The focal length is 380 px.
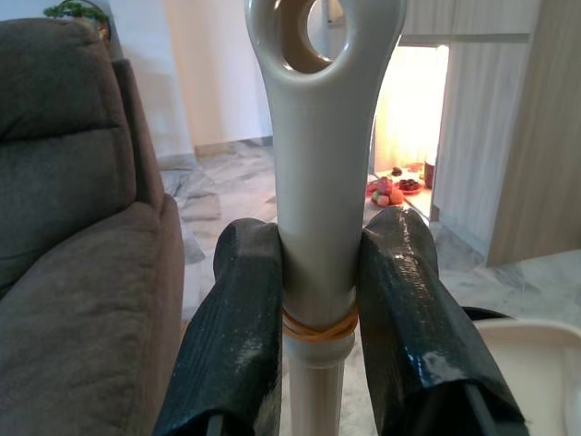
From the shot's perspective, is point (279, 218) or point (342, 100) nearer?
point (342, 100)

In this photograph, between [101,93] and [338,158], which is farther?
[101,93]

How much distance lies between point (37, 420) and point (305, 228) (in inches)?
17.63

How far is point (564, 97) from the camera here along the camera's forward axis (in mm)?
1125

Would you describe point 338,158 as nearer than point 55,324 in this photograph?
Yes

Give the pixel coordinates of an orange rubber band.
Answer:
[318,335]

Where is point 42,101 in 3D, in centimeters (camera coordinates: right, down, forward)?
(-54.4, -25.5, 82.3)

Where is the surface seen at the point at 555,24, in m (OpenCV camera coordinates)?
(0.709, -0.518, 1.003)

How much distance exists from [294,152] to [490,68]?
140.4 cm

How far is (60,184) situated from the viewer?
842 millimetres

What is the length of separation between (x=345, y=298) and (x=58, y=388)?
45.6 centimetres

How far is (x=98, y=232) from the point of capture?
32.59 inches

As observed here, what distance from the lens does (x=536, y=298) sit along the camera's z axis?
4.084 ft

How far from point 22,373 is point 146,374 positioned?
13.6 cm

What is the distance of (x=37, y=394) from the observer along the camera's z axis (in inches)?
16.25

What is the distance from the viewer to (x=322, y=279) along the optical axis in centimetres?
8.9

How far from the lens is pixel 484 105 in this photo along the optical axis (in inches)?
50.44

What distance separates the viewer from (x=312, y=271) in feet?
0.29
